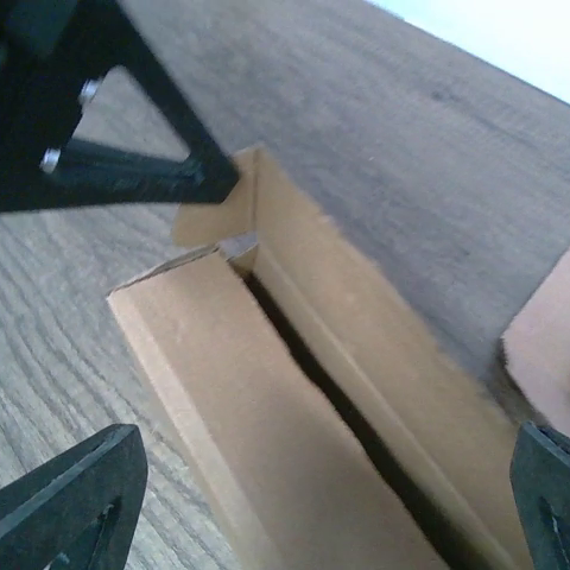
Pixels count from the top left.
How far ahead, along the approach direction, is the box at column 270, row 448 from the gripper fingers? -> I'd say 4.3 cm.
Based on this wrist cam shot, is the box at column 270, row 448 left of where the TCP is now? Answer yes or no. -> yes
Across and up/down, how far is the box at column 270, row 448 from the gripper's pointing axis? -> It's 1.9 cm to the left and 4.2 cm down in the gripper's frame.
